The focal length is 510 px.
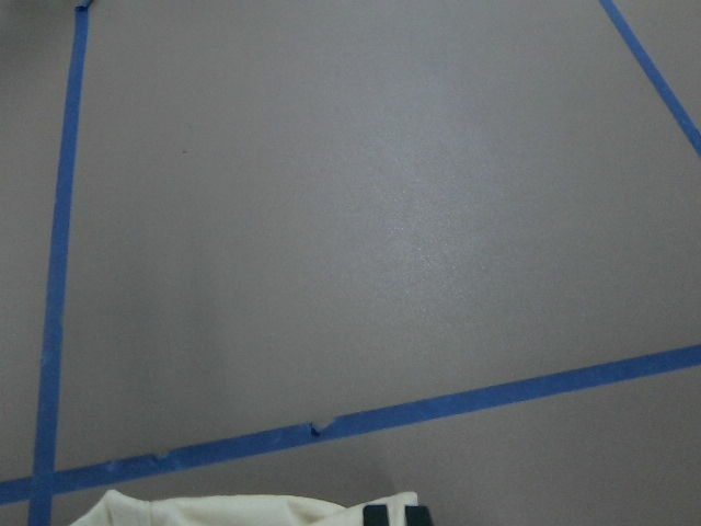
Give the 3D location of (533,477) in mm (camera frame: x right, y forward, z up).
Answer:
(84, 232, -99)

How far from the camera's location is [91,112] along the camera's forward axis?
342 mm

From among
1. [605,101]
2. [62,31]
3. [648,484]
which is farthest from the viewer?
[62,31]

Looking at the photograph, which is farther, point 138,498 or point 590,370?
point 590,370

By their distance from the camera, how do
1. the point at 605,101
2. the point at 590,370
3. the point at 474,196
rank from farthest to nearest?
the point at 605,101 → the point at 474,196 → the point at 590,370

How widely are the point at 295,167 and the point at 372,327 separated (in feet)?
0.38

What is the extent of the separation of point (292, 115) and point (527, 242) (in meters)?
0.17

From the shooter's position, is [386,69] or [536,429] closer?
[536,429]

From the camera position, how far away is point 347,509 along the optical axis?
22.3 centimetres

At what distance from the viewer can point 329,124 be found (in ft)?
1.10

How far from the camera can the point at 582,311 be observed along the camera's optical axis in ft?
0.89

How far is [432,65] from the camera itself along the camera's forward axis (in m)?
0.36

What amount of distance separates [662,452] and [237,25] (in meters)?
0.38

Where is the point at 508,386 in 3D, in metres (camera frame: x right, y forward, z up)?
(0.078, 0.252, -0.062)

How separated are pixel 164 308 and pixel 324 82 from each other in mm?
188

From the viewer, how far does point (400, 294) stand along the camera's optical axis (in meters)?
0.28

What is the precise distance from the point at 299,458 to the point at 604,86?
1.021ft

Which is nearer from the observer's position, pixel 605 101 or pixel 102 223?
pixel 102 223

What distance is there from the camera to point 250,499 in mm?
225

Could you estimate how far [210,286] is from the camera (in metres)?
0.28

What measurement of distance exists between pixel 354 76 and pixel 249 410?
0.774 ft

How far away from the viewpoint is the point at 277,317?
10.66 inches

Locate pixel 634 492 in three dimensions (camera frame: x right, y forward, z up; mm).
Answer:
(128, 228, -105)
